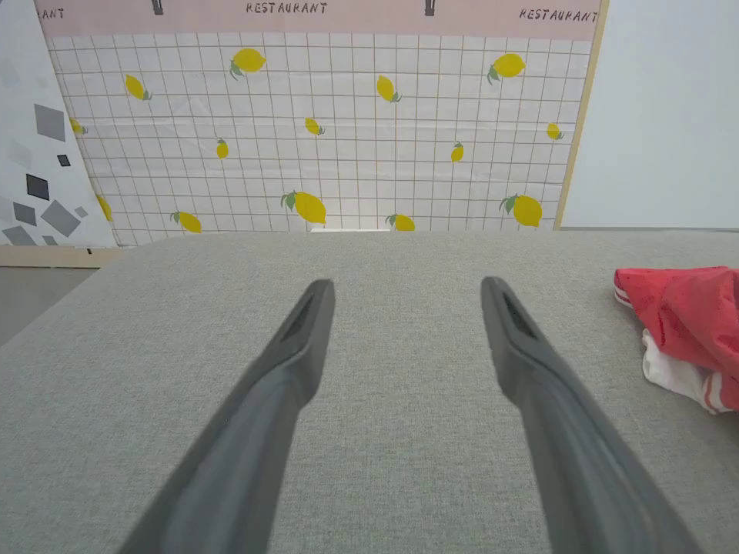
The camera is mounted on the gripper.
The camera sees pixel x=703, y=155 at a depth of 105.6 centimeters.
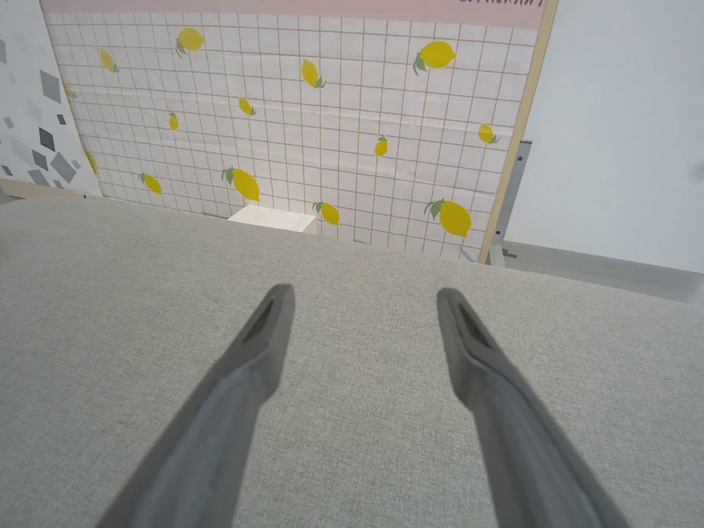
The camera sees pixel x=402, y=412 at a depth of 25.6 centimeters.
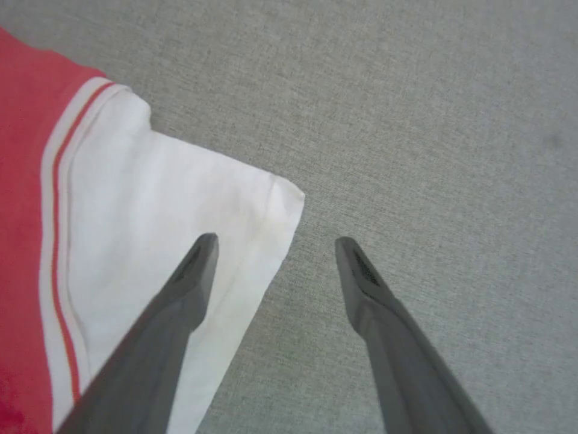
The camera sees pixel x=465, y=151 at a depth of 17.5 centimeters.
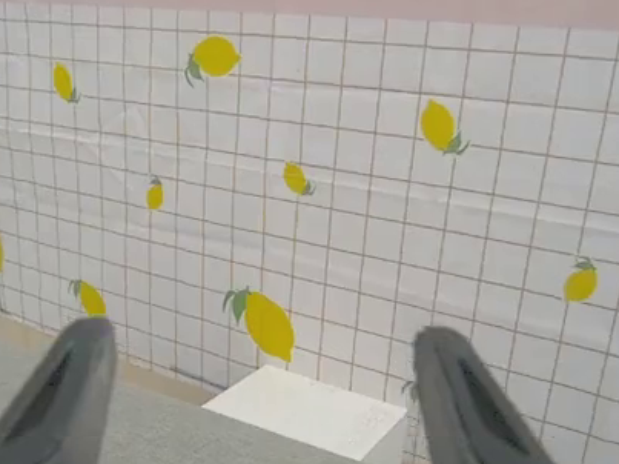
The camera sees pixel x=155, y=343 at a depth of 117.8 centimeters.
